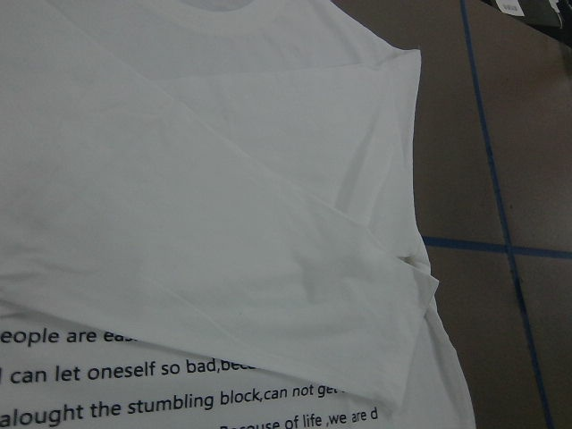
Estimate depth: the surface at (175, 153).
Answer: 13.0 inches
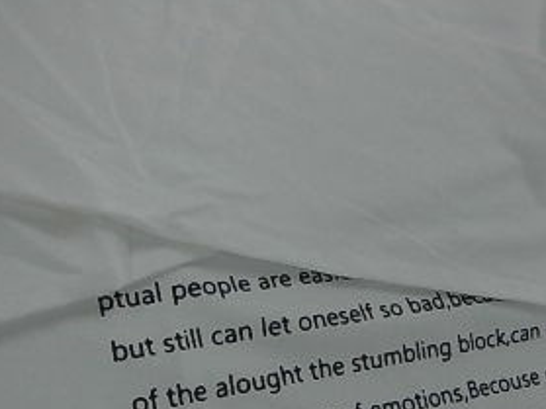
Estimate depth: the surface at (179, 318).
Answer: 15.5 inches
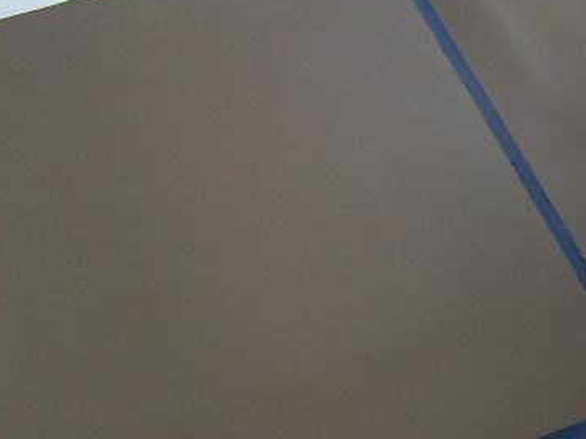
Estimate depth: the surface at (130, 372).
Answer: 16.7 inches
